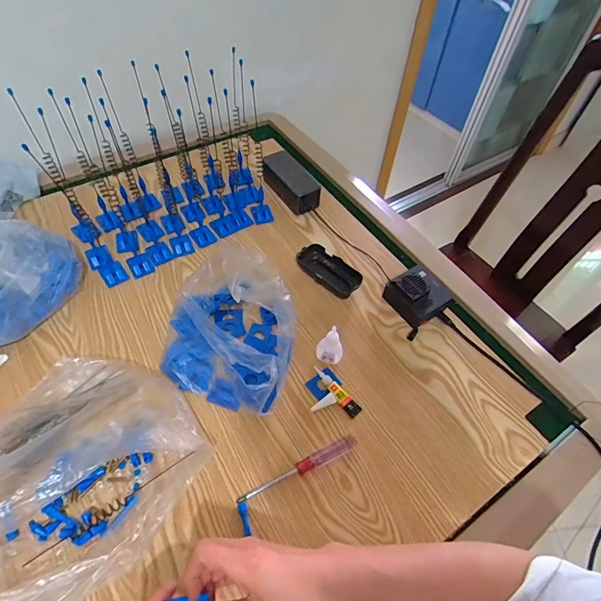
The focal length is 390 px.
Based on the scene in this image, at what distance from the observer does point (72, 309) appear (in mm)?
588

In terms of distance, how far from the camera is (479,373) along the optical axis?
56.2cm

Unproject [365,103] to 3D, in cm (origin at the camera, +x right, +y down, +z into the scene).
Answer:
(22.0, -66.4, 133.1)

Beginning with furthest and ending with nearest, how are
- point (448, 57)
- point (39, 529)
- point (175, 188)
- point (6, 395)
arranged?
point (448, 57) > point (175, 188) > point (6, 395) > point (39, 529)

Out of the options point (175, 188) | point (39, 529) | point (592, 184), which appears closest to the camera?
point (39, 529)

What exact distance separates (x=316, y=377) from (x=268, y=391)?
8.0 centimetres

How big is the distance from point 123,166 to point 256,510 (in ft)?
1.799

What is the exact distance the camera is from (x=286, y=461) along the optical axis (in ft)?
1.559

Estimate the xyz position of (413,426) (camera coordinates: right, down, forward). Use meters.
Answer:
(0.147, 0.164, 0.512)

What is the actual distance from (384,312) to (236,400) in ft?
0.862

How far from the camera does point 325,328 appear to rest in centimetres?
58.6

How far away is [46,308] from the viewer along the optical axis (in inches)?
21.74

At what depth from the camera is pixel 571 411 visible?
0.557 meters

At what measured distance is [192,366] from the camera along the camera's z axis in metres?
0.516

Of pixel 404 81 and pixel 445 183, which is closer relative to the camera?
pixel 404 81

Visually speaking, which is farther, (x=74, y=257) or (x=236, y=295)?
(x=74, y=257)

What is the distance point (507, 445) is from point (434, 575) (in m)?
0.209

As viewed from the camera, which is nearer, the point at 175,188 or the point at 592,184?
the point at 175,188

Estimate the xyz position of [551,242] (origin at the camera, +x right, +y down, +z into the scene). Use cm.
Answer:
(71.5, -16.5, 112.3)

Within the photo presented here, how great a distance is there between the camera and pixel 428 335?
23.58 inches

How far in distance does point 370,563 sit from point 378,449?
5.63 inches

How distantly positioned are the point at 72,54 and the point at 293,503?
828 millimetres

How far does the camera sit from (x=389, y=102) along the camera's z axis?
4.233 feet
